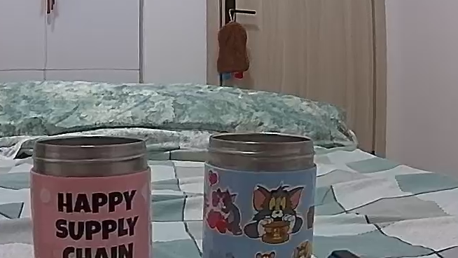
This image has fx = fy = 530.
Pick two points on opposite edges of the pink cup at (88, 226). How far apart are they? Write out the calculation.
Actual size ≈ 7.9 cm
Edges: (32, 227), (151, 225)
Size in pixels = √((151 − 32)² + (227 − 225)²) = 119 px
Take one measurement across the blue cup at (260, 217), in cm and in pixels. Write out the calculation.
Actual size ≈ 7.9 cm
Edges: (203, 215), (313, 219)
Size in pixels = √((313 − 203)² + (219 − 215)²) = 110 px
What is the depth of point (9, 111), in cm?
120.8
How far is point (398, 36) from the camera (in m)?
2.409
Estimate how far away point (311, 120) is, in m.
1.279
